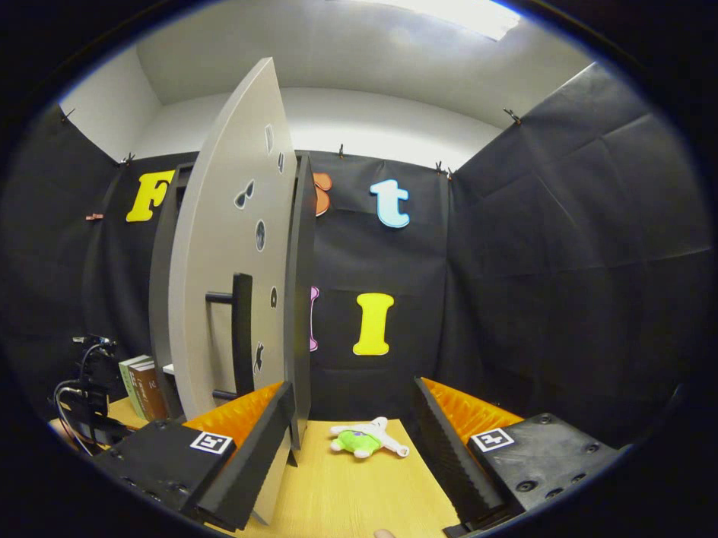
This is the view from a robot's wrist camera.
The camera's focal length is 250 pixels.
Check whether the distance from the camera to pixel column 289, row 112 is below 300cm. yep
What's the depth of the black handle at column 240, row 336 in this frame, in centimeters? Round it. roughly 17cm
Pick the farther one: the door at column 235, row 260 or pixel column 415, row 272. pixel column 415, row 272
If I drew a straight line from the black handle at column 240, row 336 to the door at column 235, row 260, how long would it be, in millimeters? roughly 105mm
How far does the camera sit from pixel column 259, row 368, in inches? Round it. roughly 12in
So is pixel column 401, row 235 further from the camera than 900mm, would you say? yep
